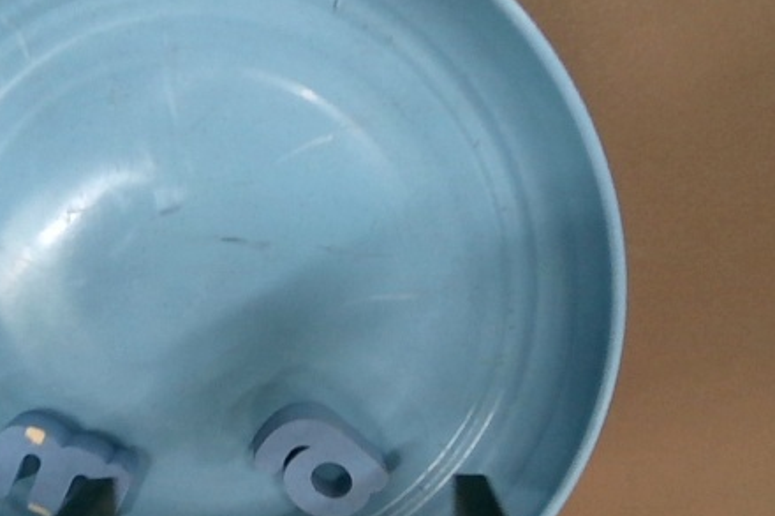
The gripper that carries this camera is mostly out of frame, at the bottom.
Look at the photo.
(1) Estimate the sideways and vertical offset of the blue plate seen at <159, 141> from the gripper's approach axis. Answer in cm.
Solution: 3.0 left and 8.5 up
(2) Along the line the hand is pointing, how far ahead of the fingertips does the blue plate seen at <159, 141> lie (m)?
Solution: 0.012
